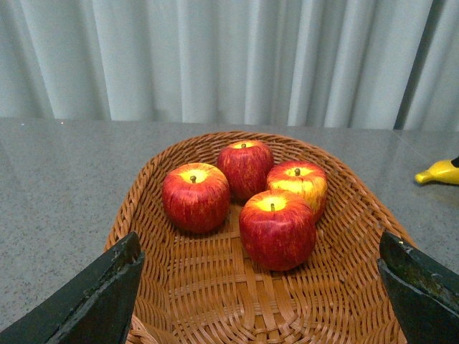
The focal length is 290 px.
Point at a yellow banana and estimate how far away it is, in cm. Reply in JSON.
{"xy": [443, 171], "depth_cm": 42.1}
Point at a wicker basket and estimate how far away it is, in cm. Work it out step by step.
Position in the image: (204, 293)
Opposite edges: (108, 237), (409, 237)
Apparent size = 409 − 108 = 301 px
Physical size ≈ 23.9 cm
Depth = focal length × physical size ÷ apparent size = 290 × 23.9 ÷ 301 = 23.0 cm
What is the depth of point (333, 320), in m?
0.227
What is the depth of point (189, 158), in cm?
38.7
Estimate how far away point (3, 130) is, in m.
0.594
